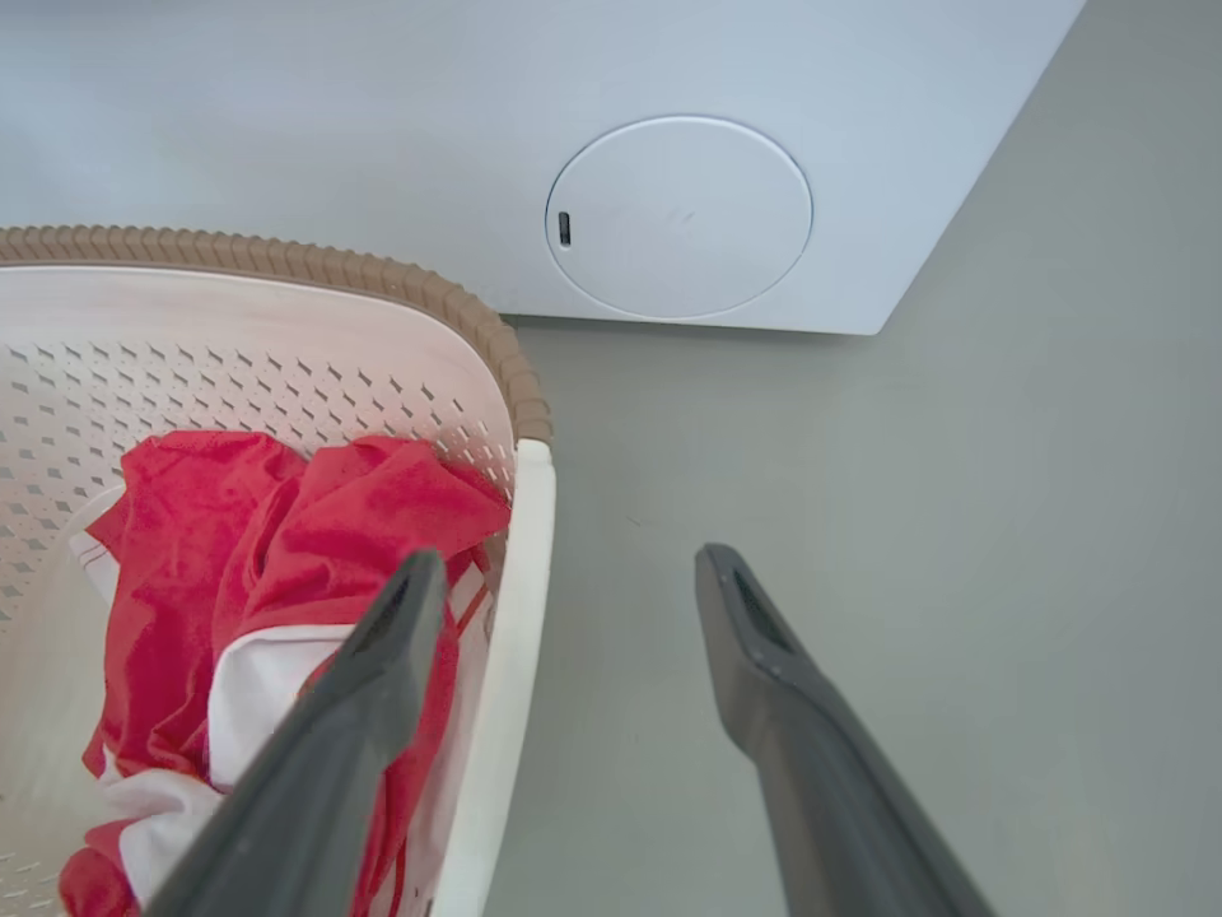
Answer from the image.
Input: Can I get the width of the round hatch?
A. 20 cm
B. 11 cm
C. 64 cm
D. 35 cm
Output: B
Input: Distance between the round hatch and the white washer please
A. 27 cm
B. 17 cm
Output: B
